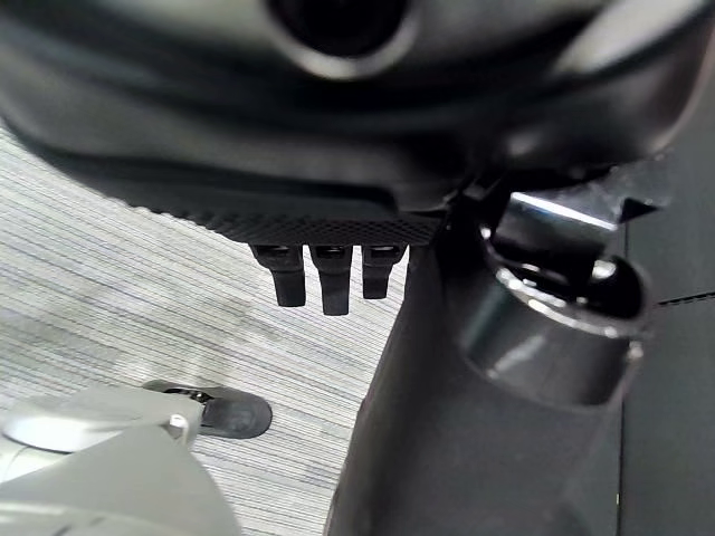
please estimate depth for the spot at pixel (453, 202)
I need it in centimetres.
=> Roughly 7.1 cm.
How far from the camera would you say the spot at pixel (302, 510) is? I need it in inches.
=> Roughly 23.0 in.
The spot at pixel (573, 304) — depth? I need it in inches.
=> Approximately 2.5 in.
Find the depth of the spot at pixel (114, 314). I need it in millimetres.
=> It's roughly 499 mm from the lens.
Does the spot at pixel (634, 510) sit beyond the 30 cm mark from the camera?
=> Yes.
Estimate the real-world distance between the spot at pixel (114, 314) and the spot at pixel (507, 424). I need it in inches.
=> ~23.3 in
